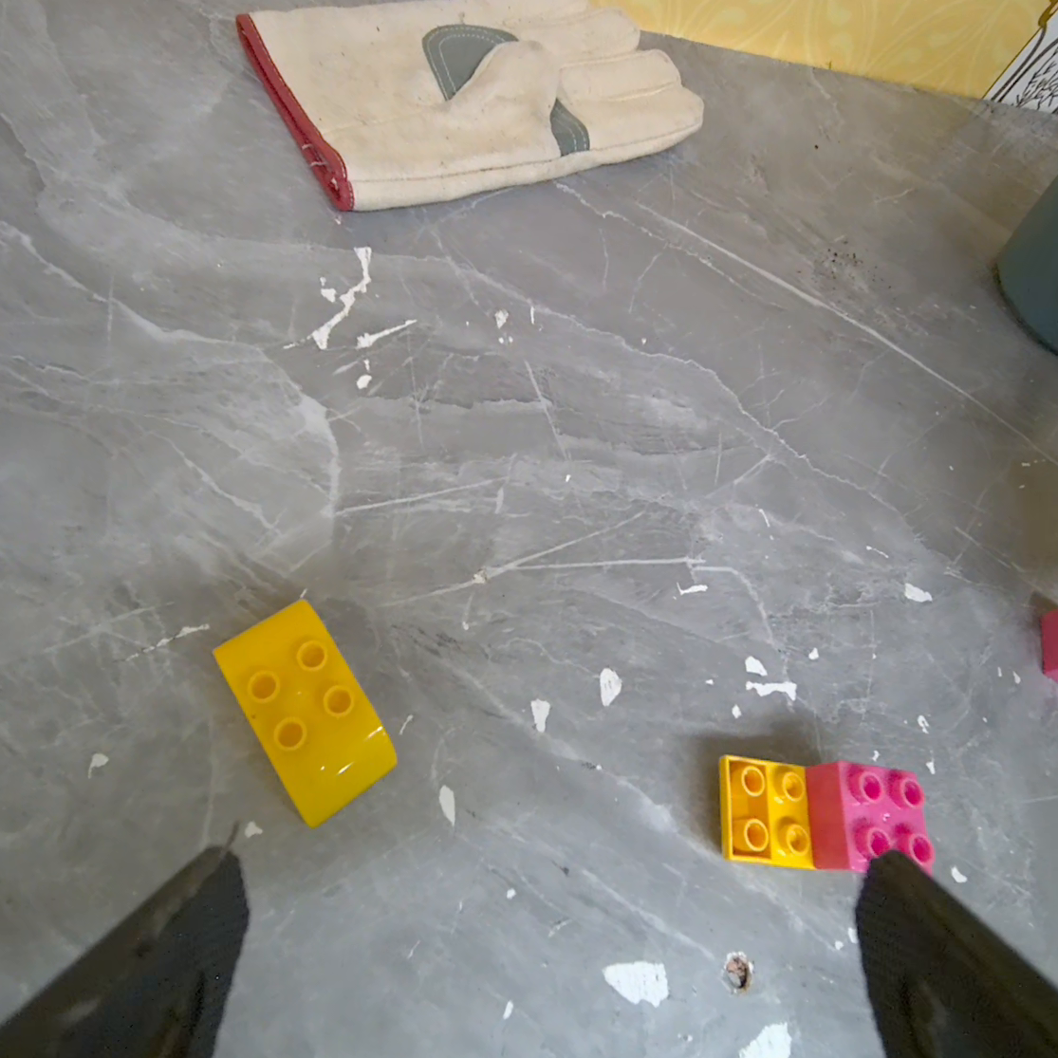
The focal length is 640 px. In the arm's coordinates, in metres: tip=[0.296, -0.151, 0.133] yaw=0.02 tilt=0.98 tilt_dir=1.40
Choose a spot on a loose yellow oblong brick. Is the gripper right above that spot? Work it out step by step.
Loose yellow oblong brick: pixel (306, 712)
Spot straight below the gripper: (431, 884)
Error right in the picture ≈ -0.045 m
Error up in the picture ≈ 0.044 m
Picture right, in the arm's axes = (cos(yaw), sin(yaw)) = (cos(0.02), sin(0.02)) = (1.000, 0.020)
Picture up, in the arm's axes = (-sin(yaw), cos(yaw)) = (-0.020, 1.000)
Move = error right × picture right + error up × picture up = -0.045 × (1.000, 0.020) + 0.044 × (-0.020, 1.000) = (-0.046, 0.043) m
Goal = tip + move = (0.296, -0.151) + (-0.046, 0.043) = (0.250, -0.108) m
Distance to move = √((-0.046)² + 0.043²) = 0.063 m
Lined up (within 0.02 m)? 0.063 ≥ 0.02, so no
